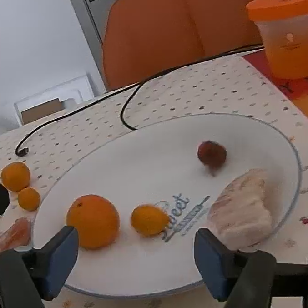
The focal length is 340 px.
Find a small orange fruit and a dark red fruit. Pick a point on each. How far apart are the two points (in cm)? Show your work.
Small orange fruit: at (148, 219), depth ≈ 24.5 cm
Dark red fruit: at (211, 152), depth ≈ 28.0 cm
Offset in the image plane ≈ 7.3 cm
Depth offset = 28.0 − 24.5 = 3.5 cm
Total distance = √(offset in the image plane² + depth offset²) = √(7.3² + 3.5²) = 8.1 cm
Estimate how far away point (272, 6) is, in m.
0.37
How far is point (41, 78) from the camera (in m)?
1.81
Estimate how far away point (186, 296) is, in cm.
19.7
